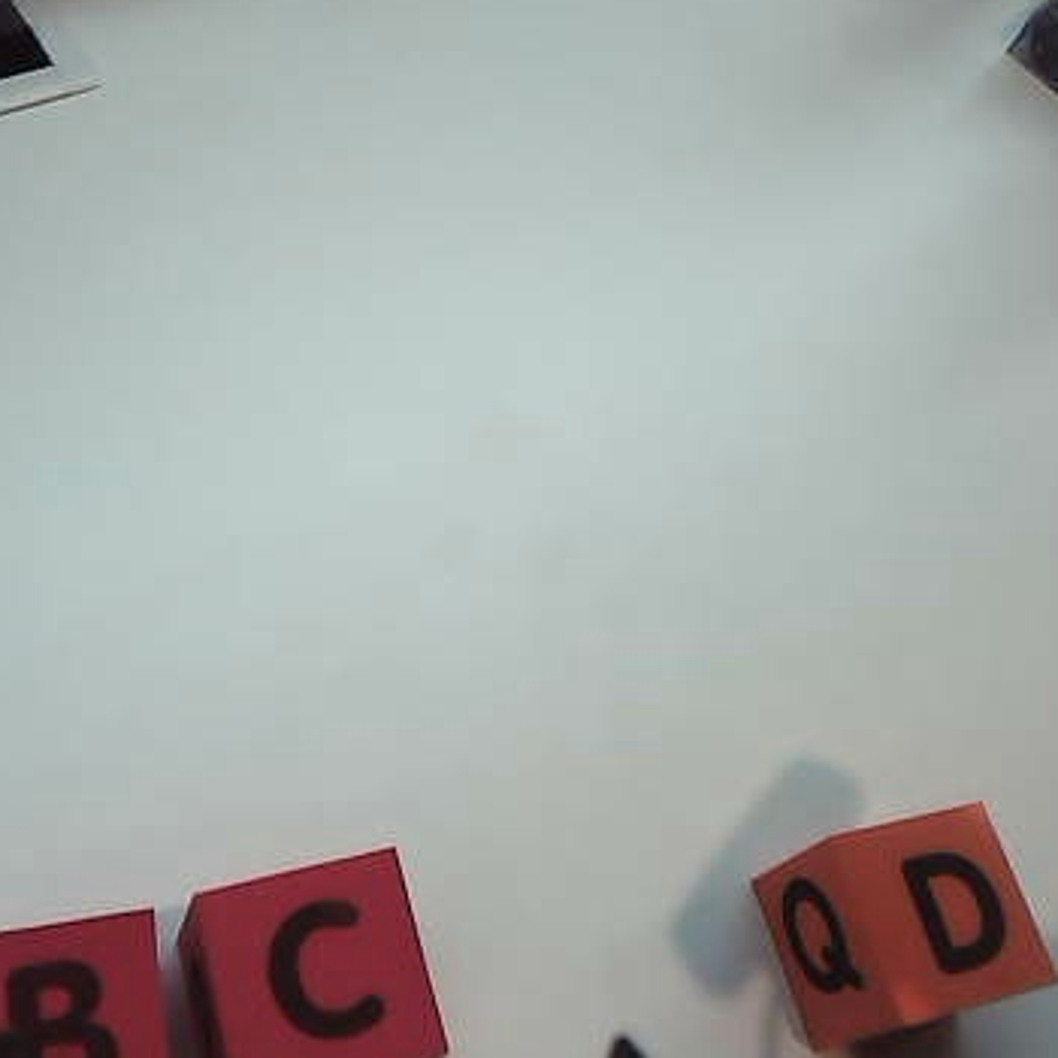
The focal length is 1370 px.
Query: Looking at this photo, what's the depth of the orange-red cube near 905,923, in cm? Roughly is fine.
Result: 36 cm
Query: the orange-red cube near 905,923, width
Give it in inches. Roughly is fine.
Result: 3 in
